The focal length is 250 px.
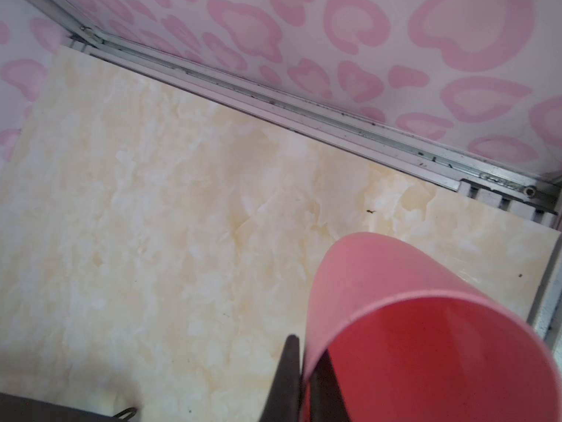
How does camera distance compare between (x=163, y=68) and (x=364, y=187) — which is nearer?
(x=364, y=187)

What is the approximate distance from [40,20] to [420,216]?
0.626m

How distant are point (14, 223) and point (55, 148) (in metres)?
0.123

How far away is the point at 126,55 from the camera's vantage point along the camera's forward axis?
0.453 meters

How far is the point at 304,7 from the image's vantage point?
207 mm

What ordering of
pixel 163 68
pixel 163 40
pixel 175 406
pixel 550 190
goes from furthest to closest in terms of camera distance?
1. pixel 163 68
2. pixel 163 40
3. pixel 175 406
4. pixel 550 190

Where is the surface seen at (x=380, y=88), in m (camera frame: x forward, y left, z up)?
(0.253, -0.106, 0.121)

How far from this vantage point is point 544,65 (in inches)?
5.89

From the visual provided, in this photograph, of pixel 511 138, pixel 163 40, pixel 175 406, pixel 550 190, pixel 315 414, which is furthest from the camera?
pixel 163 40

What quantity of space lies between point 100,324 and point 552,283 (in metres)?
0.497

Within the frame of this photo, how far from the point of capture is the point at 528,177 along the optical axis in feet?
0.823

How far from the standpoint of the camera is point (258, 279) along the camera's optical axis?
284 mm

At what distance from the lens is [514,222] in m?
0.214

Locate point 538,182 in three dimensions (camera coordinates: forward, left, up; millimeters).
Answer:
(247, -282, 29)

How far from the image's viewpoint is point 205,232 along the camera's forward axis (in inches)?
12.27

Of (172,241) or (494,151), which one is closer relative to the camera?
(494,151)

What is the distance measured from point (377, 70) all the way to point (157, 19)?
1.003 ft

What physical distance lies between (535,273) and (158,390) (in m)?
0.410

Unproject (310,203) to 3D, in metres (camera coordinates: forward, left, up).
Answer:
(0.275, -0.034, 0.008)

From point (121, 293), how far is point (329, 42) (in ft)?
1.205

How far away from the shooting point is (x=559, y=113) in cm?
17.4

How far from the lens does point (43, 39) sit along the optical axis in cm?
44.0
